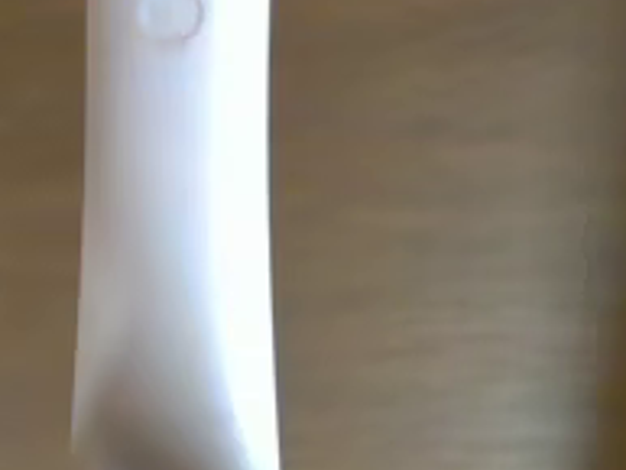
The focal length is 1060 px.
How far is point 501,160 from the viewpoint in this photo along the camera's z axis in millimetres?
176

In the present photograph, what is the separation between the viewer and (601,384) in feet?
0.626

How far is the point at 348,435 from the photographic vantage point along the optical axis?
0.611ft

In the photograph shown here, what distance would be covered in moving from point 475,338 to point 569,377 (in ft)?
0.062

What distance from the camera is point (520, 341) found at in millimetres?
186

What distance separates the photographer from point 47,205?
166mm

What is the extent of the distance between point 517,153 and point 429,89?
0.018 metres

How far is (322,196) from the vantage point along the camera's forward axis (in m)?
0.173

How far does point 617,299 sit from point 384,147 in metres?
0.050

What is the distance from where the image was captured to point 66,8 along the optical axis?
0.158 metres

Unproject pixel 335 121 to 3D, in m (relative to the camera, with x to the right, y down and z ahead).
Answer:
(0.003, -0.018, 0.169)

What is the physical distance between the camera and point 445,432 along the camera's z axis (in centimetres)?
18.9

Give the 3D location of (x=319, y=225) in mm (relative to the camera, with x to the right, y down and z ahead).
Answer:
(1, -1, 174)

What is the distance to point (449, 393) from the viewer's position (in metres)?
0.187

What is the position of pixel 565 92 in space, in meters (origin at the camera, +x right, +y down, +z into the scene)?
(0.040, -0.023, 0.174)
